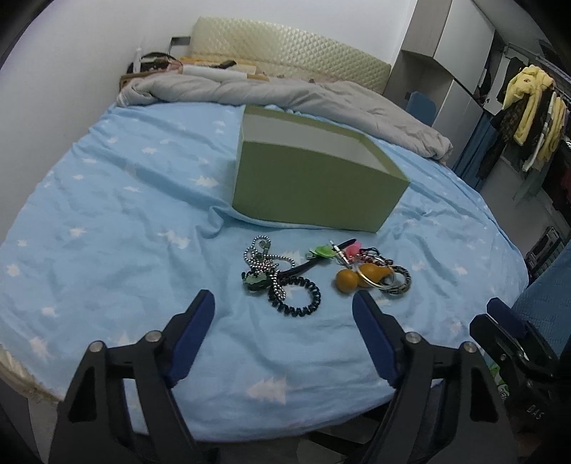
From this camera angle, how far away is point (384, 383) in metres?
0.186

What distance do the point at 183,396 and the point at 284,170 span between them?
0.829 ft

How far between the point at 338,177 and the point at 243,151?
0.121 metres

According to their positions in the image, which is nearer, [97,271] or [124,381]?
[124,381]

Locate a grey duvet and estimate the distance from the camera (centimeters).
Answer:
[286,93], 68.7 centimeters

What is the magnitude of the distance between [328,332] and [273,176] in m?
0.182

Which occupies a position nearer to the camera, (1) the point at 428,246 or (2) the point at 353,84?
(1) the point at 428,246

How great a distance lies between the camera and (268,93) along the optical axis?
667 millimetres

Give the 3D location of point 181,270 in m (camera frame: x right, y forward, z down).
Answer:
(-0.102, 0.204, 0.035)

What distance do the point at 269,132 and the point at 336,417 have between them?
0.437 meters

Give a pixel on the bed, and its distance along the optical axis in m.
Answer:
[107,228], 0.214 m

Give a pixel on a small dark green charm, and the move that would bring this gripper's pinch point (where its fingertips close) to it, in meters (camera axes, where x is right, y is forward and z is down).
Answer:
(255, 280), offset (-0.028, 0.093, 0.012)

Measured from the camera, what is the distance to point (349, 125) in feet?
2.540

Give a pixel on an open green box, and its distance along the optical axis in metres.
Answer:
(314, 193), 0.274 metres

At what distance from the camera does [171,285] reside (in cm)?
19.3

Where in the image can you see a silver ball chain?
(266, 262)

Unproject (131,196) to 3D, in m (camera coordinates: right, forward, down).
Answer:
(-0.225, 0.267, -0.058)

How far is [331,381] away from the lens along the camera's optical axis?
175mm

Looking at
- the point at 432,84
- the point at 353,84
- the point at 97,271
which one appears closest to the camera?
the point at 97,271

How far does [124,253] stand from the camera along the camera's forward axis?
20.0 cm

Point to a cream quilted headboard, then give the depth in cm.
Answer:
[286, 50], 129.4 cm

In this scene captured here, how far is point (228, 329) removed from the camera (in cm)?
18.3

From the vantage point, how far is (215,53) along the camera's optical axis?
3.975 ft
